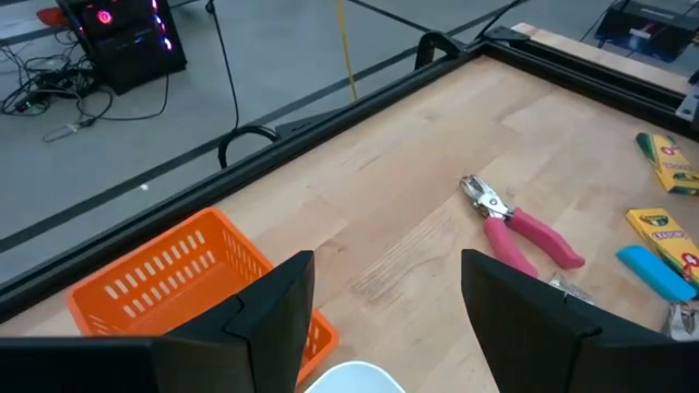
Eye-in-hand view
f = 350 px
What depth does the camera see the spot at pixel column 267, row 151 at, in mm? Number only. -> 389
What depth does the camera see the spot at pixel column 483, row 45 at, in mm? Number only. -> 584
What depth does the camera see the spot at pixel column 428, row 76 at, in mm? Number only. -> 522
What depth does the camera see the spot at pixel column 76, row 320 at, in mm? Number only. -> 219
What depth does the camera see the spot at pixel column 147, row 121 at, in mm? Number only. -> 1865
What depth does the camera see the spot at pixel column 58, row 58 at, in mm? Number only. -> 2144
